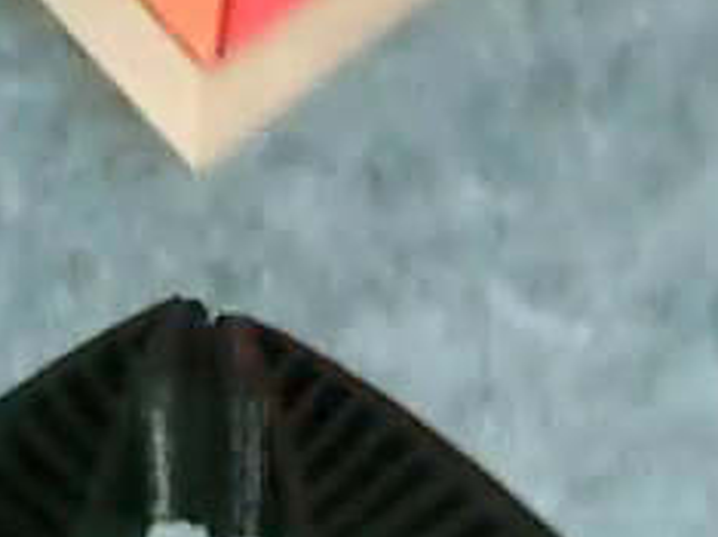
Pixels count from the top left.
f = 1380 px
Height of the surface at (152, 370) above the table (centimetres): 7
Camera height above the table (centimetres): 17
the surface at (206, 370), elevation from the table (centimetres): 6
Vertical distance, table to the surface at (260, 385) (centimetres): 7
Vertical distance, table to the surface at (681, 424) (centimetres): 0
